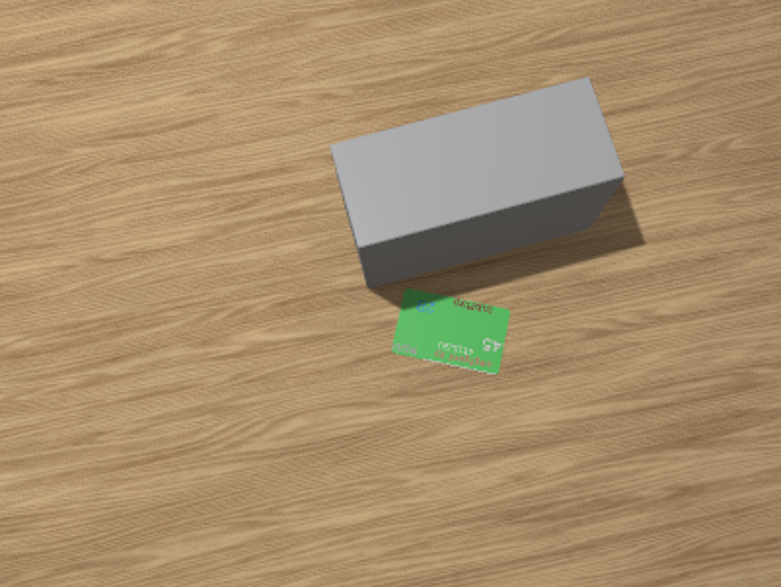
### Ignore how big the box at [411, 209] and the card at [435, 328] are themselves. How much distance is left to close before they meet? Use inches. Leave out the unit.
0.3

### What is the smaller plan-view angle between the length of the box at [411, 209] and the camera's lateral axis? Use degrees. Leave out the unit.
15

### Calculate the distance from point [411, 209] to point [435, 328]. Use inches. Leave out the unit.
4.6

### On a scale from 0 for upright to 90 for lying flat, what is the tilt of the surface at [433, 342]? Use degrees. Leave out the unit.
90

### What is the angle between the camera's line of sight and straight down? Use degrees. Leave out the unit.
16

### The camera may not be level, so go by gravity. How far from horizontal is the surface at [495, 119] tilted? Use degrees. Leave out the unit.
0

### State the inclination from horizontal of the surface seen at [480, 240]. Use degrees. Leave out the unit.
90

